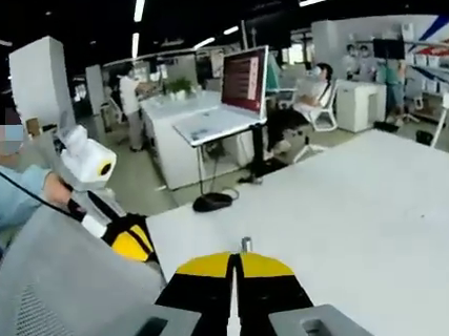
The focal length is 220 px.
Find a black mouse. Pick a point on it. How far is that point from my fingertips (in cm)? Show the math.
Where the fingertips would meet: pixel (244, 246), depth ~ 12.8 cm
Black mouse: pixel (208, 202), depth ~ 59.5 cm
Ahead = object depth - fingertip depth = 59.5 - 12.8 = 46.7 cm
Right of the fingertips ~ -5.9 cm
Down from the fingertips ~ 7.1 cm
Distance = sqrt(ahead**2 + right**2 + down**2) = sqrt(46.7**2 + (-5.9)**2 + 7.1**2) = 47.6 cm
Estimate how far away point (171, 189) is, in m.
2.332
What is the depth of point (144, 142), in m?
3.705
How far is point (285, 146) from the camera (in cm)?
247.3
